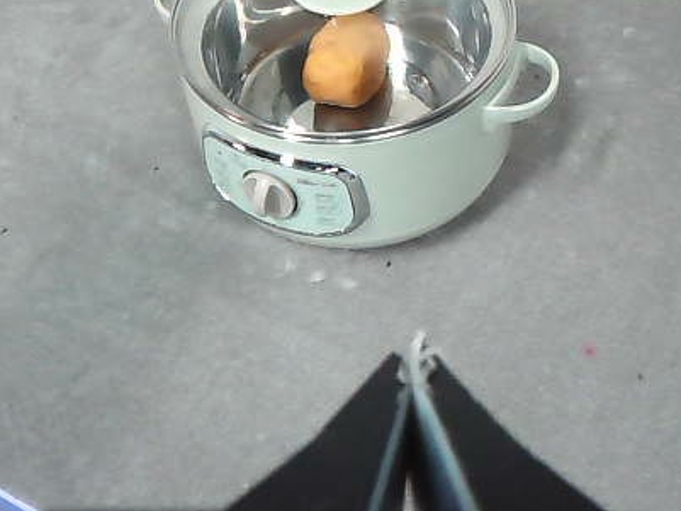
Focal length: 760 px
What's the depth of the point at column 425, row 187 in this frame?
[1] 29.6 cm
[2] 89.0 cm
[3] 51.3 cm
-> [3]
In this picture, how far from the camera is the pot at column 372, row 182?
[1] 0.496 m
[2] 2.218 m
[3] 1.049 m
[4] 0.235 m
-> [1]
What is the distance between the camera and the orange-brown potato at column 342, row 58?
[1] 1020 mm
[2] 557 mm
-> [2]
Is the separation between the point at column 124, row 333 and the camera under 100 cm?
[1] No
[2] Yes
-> [2]
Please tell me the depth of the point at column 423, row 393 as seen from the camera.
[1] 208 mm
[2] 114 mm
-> [2]
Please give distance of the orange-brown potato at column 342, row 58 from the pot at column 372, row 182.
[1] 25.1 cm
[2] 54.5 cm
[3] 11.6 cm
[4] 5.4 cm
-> [3]
